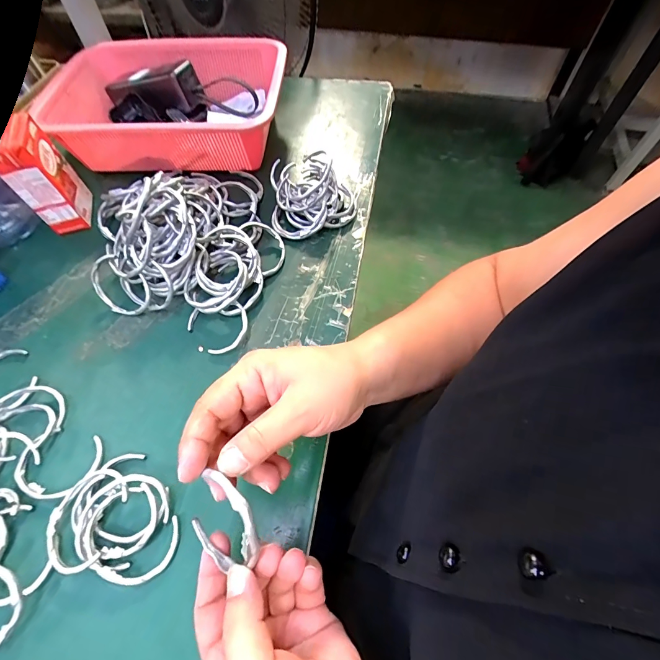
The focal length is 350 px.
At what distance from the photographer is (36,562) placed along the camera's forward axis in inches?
10.15

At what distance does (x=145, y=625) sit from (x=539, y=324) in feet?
1.06

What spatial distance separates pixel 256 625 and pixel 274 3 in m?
0.84

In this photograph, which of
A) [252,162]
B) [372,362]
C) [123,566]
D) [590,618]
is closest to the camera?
[590,618]

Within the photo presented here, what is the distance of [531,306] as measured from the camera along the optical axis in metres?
0.22

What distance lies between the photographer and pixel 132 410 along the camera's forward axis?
313 mm

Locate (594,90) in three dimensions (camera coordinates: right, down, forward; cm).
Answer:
(154.3, -139.4, 203.2)

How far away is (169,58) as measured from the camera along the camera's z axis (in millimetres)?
507

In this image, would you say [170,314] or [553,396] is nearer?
[553,396]

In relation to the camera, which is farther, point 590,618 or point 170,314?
point 170,314

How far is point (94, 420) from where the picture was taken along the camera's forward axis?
310 mm

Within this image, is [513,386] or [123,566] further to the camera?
[123,566]

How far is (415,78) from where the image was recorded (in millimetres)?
1888

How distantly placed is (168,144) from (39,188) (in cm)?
14.6

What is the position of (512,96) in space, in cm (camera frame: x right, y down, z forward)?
(94.3, -121.0, 180.6)

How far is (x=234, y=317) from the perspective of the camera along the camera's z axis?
0.36m

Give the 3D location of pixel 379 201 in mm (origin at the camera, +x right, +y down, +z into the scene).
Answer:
(195, -508, 1381)

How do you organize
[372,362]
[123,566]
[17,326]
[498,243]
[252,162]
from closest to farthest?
[372,362] < [123,566] < [17,326] < [252,162] < [498,243]

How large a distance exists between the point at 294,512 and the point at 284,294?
0.21 meters

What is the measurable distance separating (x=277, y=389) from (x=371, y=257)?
1.14 meters

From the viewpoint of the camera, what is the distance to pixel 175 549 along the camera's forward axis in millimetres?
256

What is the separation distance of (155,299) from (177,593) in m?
0.26

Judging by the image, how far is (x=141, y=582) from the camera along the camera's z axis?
0.24 metres
